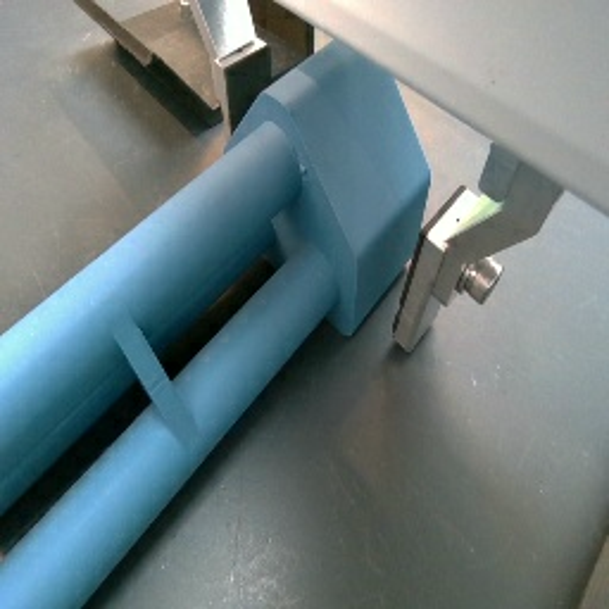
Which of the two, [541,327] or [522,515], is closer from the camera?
[522,515]

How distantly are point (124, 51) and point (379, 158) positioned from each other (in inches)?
8.71

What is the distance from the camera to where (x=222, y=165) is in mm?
98

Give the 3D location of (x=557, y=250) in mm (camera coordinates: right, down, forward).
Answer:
(109, -17, 154)

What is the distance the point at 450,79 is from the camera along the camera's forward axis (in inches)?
2.53

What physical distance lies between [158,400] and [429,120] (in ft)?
0.60

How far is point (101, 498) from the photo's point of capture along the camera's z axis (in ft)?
0.28

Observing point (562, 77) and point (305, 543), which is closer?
point (562, 77)

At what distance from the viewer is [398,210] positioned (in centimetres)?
11.6

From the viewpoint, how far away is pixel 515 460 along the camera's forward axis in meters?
0.11

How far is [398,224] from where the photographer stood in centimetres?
11.9

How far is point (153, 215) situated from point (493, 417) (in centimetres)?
11.0

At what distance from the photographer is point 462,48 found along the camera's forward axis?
62 millimetres

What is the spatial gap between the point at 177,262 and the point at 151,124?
0.471 feet

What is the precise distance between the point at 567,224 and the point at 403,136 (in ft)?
0.32

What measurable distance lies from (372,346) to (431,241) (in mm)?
38

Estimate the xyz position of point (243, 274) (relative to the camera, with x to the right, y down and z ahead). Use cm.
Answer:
(-2.1, -1.0, 14.8)

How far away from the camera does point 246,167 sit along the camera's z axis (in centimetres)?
9.8

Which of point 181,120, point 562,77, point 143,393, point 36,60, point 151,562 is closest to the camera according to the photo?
point 562,77

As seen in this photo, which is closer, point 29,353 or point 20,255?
point 29,353

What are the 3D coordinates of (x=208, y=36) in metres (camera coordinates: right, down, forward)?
(-0.035, -0.079, 0.144)

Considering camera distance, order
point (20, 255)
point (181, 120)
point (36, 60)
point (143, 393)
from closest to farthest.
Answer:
point (143, 393), point (20, 255), point (181, 120), point (36, 60)

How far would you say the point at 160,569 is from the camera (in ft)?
0.32
